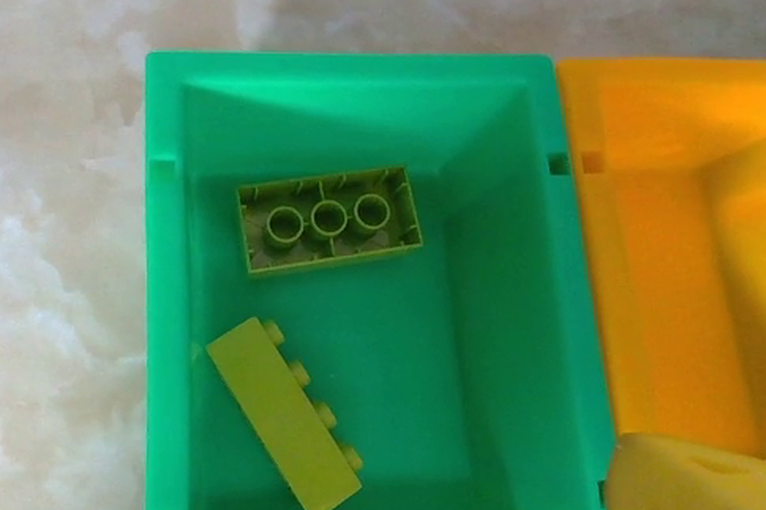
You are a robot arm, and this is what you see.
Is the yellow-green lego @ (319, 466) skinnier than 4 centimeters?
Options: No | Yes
Yes
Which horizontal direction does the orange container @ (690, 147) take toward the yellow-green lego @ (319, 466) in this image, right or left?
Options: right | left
left
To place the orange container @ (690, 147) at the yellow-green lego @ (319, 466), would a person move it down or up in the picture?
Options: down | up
down
